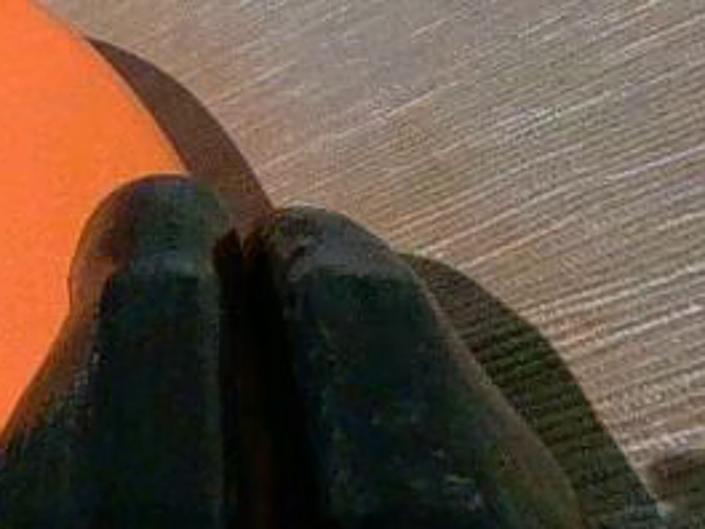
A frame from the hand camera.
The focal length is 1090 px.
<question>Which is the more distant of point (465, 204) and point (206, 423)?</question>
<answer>point (465, 204)</answer>
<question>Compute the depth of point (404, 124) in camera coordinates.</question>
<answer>13.6 centimeters</answer>
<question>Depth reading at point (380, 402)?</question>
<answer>7.0 centimeters</answer>
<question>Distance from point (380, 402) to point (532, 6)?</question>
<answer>8.3 centimeters</answer>
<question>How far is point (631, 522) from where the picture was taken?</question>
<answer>9.6 centimeters</answer>
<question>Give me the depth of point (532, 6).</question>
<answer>13.9 centimeters</answer>
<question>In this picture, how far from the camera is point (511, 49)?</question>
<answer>13.6 centimeters</answer>
